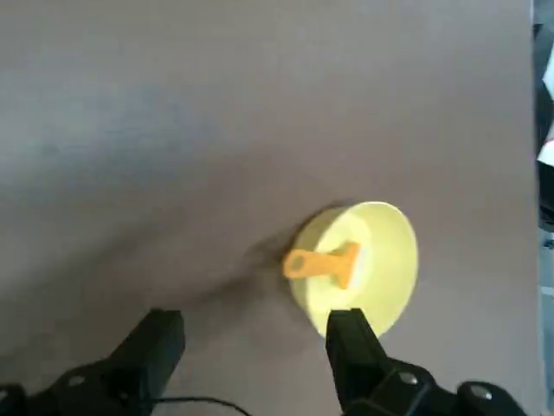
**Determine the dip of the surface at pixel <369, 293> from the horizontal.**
67°

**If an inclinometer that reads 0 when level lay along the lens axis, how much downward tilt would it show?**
59°

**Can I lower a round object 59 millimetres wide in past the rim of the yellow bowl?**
yep

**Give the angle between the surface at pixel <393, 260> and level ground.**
69°

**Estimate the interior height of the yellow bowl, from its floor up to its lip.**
41 millimetres

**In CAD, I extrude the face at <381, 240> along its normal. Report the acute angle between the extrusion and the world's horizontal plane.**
21°

